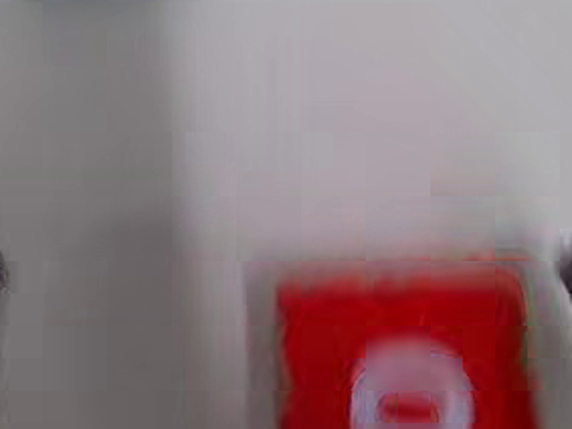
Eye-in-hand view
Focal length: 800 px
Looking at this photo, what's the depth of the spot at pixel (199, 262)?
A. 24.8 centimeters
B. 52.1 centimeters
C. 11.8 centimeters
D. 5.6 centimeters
C
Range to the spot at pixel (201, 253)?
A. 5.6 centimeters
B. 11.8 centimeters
B
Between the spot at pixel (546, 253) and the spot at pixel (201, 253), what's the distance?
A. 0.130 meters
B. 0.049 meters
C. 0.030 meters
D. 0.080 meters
B
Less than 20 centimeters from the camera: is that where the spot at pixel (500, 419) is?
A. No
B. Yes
B
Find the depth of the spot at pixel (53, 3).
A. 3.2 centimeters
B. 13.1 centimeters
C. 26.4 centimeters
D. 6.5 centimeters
B
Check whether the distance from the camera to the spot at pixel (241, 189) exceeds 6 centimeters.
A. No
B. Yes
B
